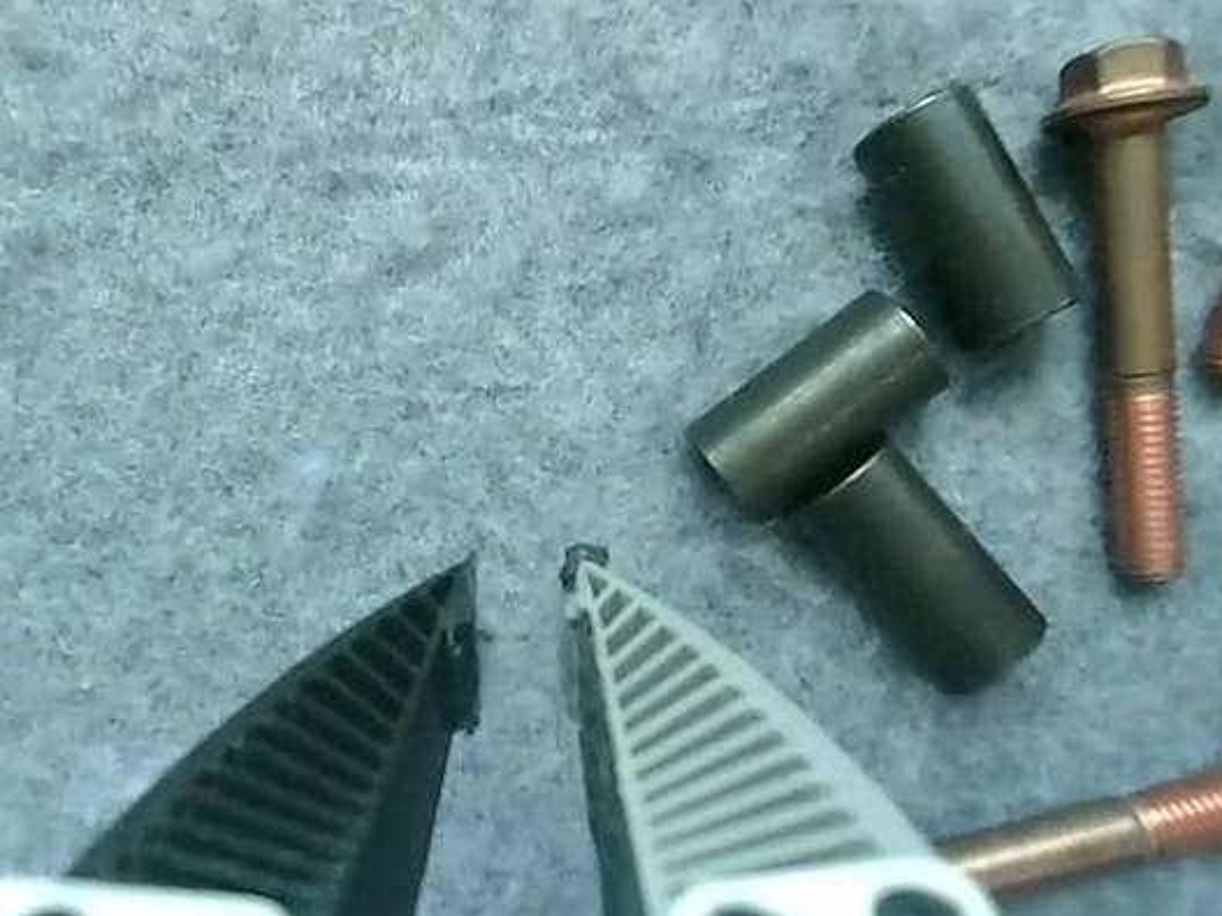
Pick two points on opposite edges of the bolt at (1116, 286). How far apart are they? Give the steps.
Real size ≈ 6.4 cm
Endpoints: (1105, 498), (1130, 41)
Size in the image = √((1130 - 1105)² + (498 - 41)²) = 458 px
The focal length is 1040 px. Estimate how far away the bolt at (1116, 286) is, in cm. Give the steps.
Depth = focal length · real size / size in the image = 1040 · 6.4 / 458 = 14.5 cm
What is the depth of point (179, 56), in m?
0.17
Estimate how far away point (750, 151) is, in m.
0.16
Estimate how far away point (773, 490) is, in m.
0.15
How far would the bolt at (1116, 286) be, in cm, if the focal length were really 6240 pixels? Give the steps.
Depth = focal length · real size / size in the image = 6240 · 6.4 / 458 = 87.2 cm
